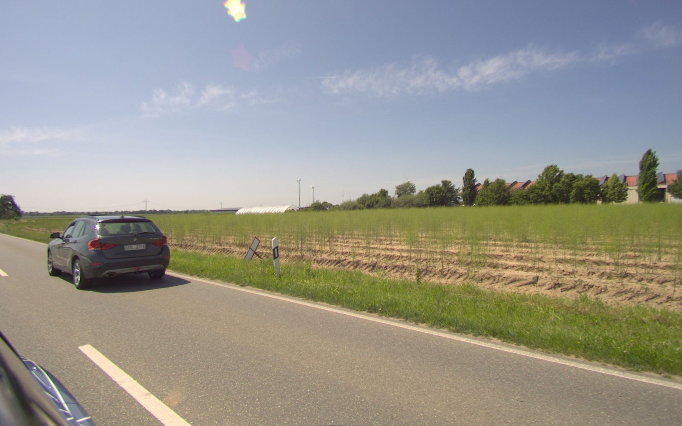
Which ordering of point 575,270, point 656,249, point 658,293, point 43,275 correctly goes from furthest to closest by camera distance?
1. point 43,275
2. point 575,270
3. point 656,249
4. point 658,293

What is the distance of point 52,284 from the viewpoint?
26.8 feet

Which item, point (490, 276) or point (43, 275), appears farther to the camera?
point (43, 275)

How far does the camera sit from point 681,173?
65.5 m

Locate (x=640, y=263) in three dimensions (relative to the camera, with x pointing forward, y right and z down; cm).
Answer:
(950, 818, 135)

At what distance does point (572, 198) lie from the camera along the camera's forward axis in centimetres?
7349

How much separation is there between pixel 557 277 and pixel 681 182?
81.8 m

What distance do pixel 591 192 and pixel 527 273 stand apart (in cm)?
7935

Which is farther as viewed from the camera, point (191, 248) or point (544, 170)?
point (544, 170)

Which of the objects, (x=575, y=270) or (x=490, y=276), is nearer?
(x=490, y=276)

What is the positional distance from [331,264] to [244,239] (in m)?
5.36

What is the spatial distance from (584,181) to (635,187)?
14950 mm

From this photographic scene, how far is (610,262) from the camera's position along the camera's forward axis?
9.96 m

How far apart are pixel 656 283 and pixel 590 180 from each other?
7773 centimetres

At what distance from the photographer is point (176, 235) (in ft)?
21.6

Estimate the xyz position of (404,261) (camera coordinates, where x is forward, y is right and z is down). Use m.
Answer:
(12.27, 2.37, 1.66)

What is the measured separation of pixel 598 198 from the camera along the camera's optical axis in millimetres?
72406

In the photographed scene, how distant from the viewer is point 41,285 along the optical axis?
26.6 ft

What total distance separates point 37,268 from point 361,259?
10.4m

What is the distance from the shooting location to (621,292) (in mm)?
6663

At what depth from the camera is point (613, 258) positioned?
399 inches

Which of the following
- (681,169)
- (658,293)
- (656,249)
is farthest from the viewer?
(681,169)

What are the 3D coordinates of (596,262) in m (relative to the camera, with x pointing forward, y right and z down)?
(10.15, 7.48, 1.42)
